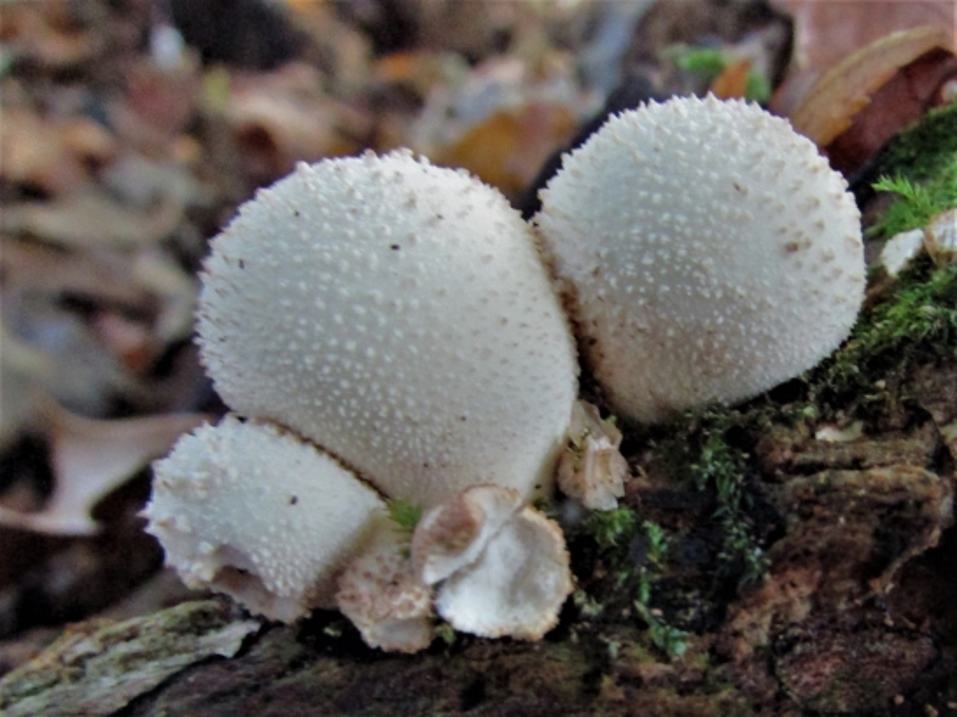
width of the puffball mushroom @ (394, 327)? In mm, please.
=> approx. 34 millimetres
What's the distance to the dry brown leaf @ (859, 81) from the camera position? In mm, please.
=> approx. 164 millimetres
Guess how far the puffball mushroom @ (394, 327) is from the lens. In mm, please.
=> approx. 111 millimetres
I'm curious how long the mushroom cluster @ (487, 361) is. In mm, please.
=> approx. 67 millimetres
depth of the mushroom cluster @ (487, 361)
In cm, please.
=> approx. 11 centimetres
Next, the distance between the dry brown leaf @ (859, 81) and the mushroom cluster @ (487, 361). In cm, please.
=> approx. 8 centimetres
